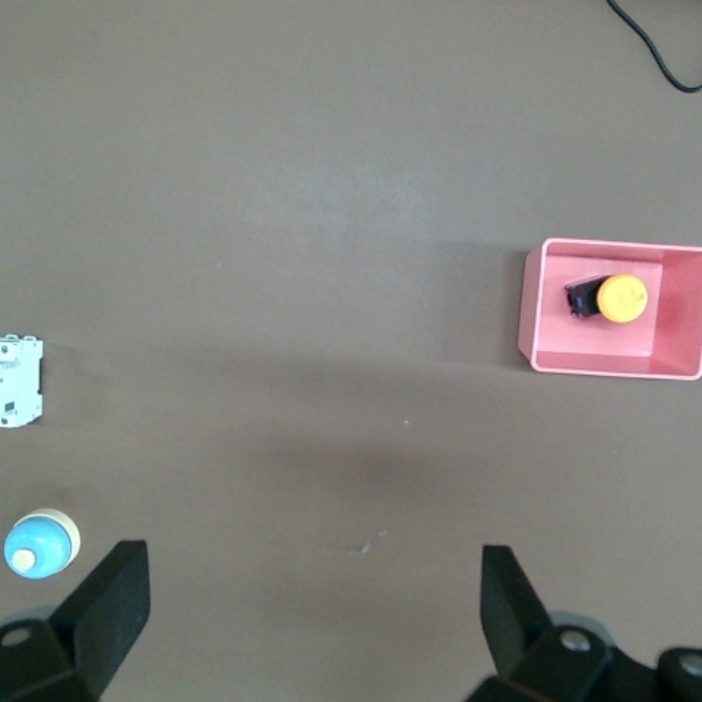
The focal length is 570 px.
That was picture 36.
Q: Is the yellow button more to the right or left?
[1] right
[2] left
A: 1
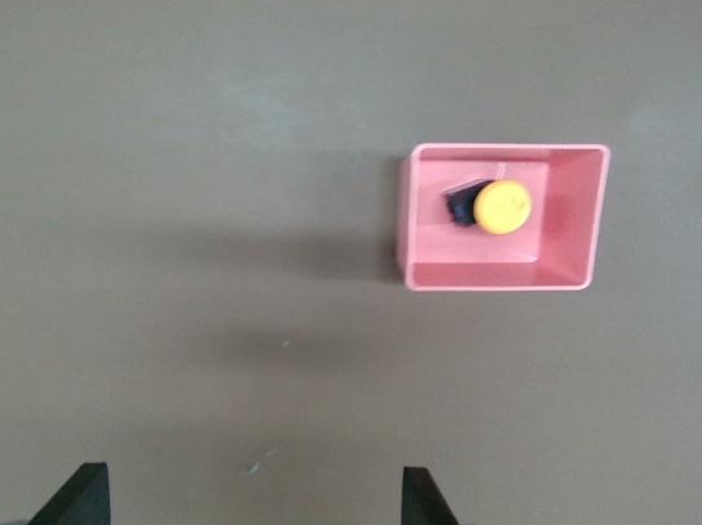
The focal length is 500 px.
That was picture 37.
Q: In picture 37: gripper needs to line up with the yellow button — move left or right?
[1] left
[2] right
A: 2
